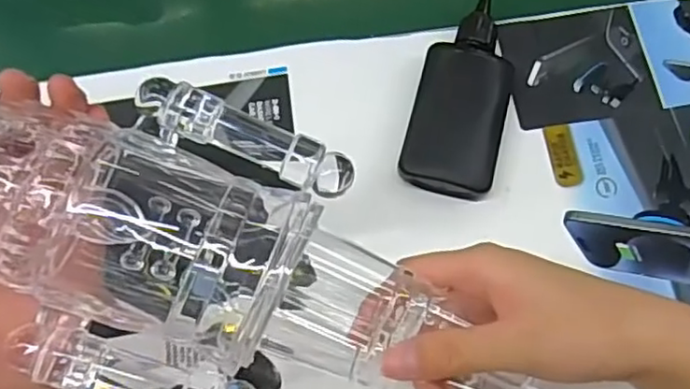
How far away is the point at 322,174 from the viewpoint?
0.288 m

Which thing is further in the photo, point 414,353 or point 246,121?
point 246,121

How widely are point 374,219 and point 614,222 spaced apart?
5.60 inches

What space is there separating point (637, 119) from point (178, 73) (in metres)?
0.288

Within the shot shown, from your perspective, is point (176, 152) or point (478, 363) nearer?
point (478, 363)

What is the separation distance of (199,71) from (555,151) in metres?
0.227

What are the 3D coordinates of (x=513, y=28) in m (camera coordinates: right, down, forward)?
(0.111, -0.110, 0.407)

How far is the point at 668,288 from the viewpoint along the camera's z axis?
34.9cm

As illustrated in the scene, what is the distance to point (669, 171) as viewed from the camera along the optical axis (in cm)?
36.9

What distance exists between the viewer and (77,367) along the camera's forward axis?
0.905 ft

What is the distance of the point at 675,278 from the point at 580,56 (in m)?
0.152

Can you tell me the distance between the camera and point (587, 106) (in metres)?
0.389

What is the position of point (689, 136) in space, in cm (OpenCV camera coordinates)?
(21.7, -3.6, 37.5)

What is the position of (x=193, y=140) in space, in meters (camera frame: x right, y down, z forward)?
(-0.064, -0.024, 0.292)

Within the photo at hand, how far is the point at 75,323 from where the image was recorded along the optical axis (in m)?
0.276

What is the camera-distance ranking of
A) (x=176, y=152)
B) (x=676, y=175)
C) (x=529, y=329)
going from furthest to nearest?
(x=676, y=175)
(x=176, y=152)
(x=529, y=329)

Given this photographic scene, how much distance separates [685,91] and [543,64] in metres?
0.093

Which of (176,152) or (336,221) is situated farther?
(336,221)

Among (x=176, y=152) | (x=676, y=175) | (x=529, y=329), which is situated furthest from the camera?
(x=676, y=175)

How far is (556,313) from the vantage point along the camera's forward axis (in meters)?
0.257

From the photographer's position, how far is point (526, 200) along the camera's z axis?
0.372 m

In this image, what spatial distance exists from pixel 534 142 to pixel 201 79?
8.33 inches

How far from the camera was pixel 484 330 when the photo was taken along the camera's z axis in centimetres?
26.1
